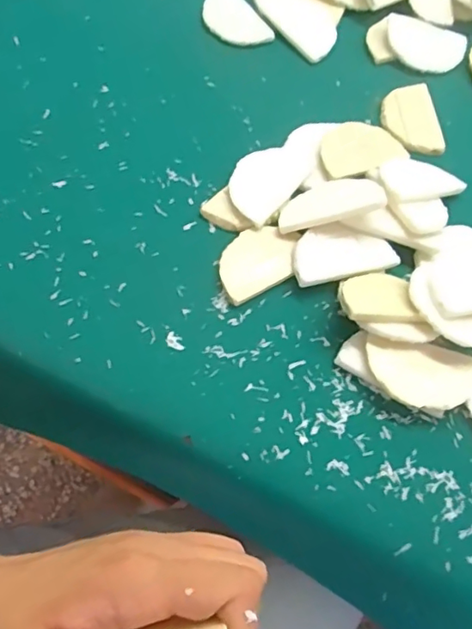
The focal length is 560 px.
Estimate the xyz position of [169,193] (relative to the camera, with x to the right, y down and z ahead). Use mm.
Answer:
(-47, -85, 402)

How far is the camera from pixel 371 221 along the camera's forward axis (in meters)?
0.371

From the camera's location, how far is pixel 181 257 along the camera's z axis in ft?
1.240

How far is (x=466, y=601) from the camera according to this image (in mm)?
299

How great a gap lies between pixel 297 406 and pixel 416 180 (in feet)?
0.620

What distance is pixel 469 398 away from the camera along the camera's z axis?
333 mm

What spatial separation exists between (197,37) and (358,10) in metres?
0.141

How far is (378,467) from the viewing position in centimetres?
32.1

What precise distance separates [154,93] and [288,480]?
31.1 cm

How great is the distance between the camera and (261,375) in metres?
0.342

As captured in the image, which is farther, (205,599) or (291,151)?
(291,151)

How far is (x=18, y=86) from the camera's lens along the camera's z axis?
17.15 inches

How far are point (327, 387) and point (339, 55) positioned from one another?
0.294m

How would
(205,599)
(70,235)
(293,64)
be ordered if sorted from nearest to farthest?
(205,599), (70,235), (293,64)

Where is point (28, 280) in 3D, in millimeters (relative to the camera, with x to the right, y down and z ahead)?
(-133, -22, 360)

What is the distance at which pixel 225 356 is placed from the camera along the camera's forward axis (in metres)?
0.347

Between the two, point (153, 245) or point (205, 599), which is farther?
point (153, 245)

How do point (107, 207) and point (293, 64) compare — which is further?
point (293, 64)

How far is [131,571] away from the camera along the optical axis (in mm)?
186

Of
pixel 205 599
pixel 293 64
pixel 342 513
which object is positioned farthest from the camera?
pixel 293 64

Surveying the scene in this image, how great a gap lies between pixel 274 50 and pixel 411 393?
30.6 cm

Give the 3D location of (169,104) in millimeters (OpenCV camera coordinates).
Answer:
(-52, -162, 443)

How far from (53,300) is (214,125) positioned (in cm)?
18.7
